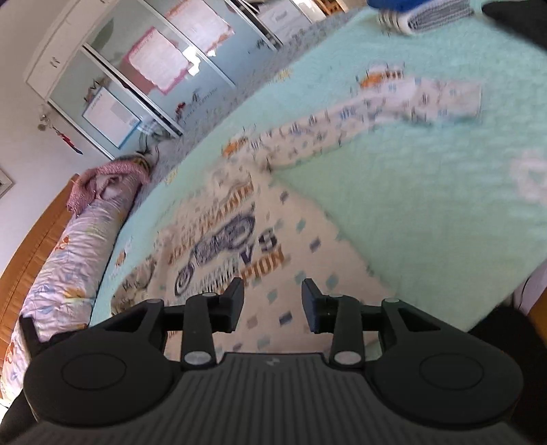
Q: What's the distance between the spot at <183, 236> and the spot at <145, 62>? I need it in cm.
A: 225.2 cm
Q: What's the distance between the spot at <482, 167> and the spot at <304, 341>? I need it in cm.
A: 19.5 cm
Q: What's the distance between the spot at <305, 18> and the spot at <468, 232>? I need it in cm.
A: 253.0 cm
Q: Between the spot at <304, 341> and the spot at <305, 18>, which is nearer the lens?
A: The spot at <304, 341>
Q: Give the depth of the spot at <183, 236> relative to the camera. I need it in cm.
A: 47.1 cm
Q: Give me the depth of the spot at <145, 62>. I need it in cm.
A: 178.4 cm
